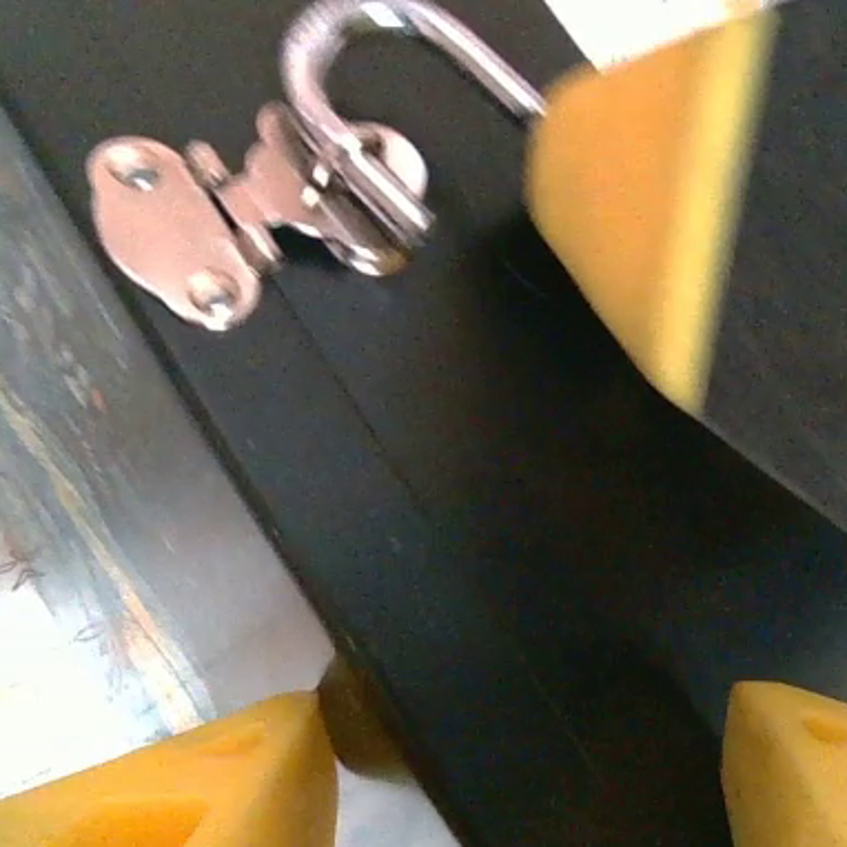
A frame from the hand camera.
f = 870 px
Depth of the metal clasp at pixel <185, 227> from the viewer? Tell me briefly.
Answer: Roughly 87 millimetres.
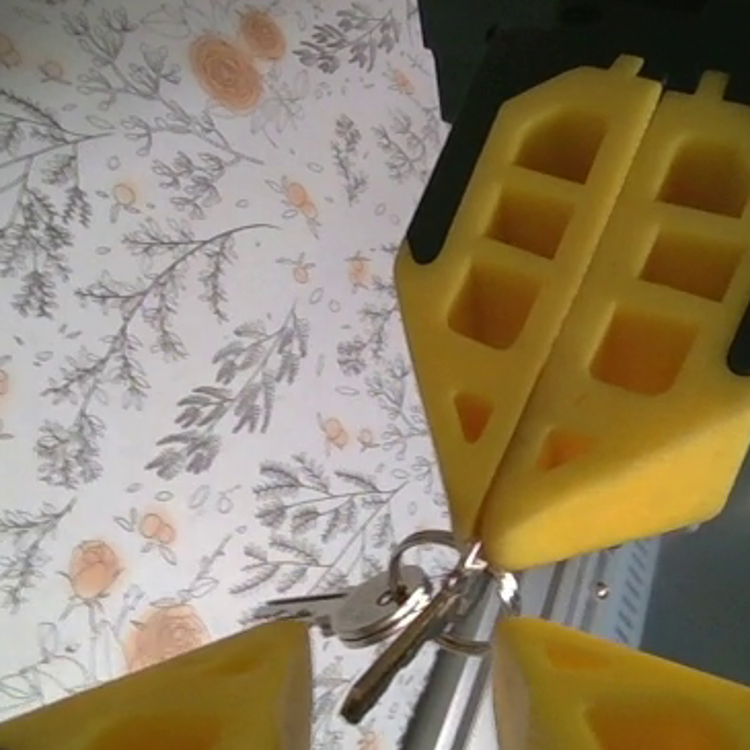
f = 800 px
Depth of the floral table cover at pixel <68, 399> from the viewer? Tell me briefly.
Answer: Roughly 277 millimetres.
